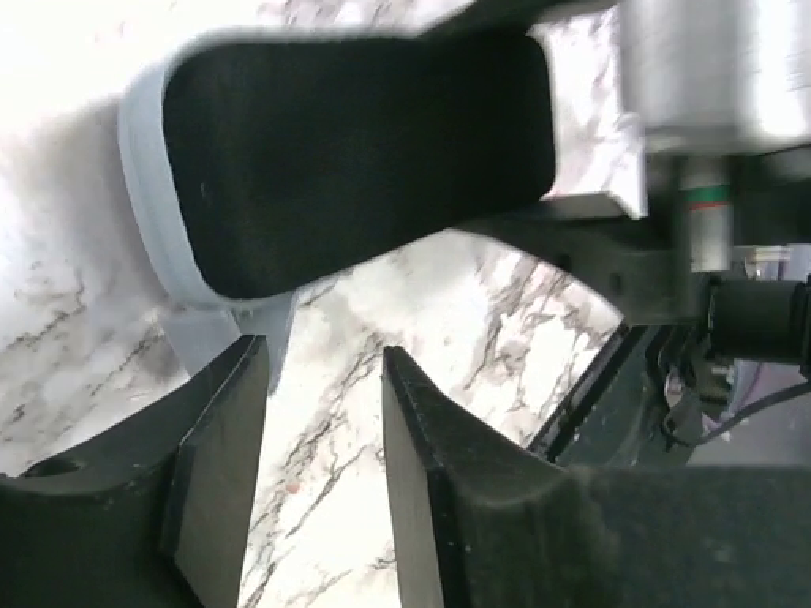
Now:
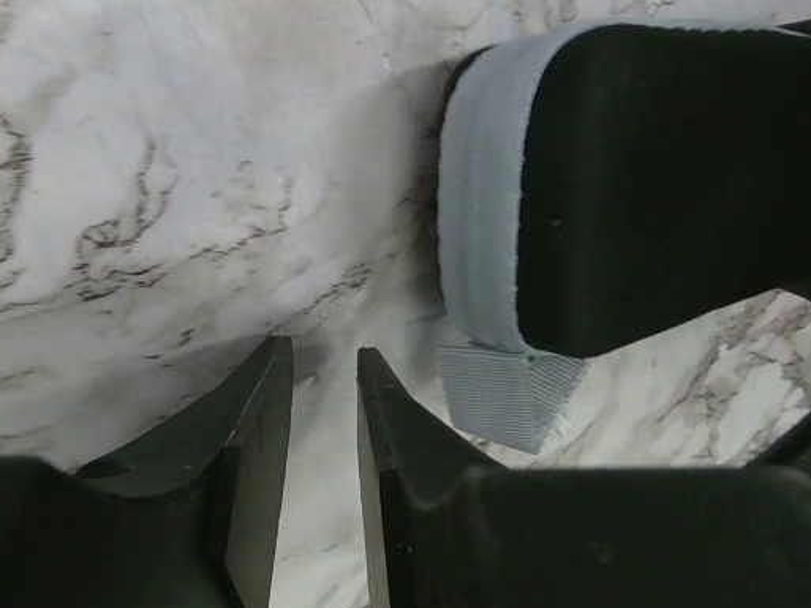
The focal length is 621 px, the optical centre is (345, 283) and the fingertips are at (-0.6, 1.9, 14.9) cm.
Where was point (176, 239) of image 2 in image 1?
out of view
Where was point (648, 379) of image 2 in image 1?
[446, 356]
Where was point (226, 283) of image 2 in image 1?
[44, 361]
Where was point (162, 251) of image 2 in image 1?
out of view
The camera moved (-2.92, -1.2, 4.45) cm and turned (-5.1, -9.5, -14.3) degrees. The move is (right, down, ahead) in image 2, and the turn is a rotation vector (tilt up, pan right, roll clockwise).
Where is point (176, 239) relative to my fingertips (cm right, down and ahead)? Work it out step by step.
Same point in image 1: out of view, so can't triangulate
Depth by eye ≈ 13.4 cm
Right of the camera = (x − centre x) × depth ÷ focal length = (176 − 345) × 13.4 ÷ 621 = -3.6 cm
Down from the camera = (y − centre y) × depth ÷ focal length = (239 − 283) × 13.4 ÷ 621 = -0.9 cm
From the fingertips = (right, down, depth) − fingertips = (-3.6, -0.9, 13.4) − (-0.6, 1.9, 14.9) = (-3.0, -2.8, -1.5) cm
If I closed now, would that point be between the fingertips? no
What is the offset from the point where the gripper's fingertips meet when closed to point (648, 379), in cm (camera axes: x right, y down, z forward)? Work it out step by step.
Same point in image 1: (446, 356)
Lens distortion: small
Corrected for the turn = (446, 356) rotated by (5.1, 9.5, 14.3) degrees = (538, 339)
Parallax in x = 538 − 648 = -110 px
Pixels from centre = 538 − 345 = 193 px
Depth = (focal length × move right − pixels from centre × move ahead) ÷ parallax = (621 × (-2.92) − 193 × 4.45) ÷ (-110) = (-1813.32 − 858.85) ÷ (-110) = -2672.17 ÷ (-110) = 24.3 cm
Right of the camera = (x − centre x) × depth ÷ focal length = (648 − 345) × 24.3 ÷ 621 = 11.9 cm
Down from the camera = (y − centre y) × depth ÷ focal length = (379 − 283) × 24.3 ÷ 621 = 3.8 cm
From the fingertips = (right, down, depth) − fingertips = (11.9, 3.8, 24.3) − (-0.6, 1.9, 14.9) = (12.5, 1.9, 9.4) cm
If I closed now, would that point be between the fingertips? no
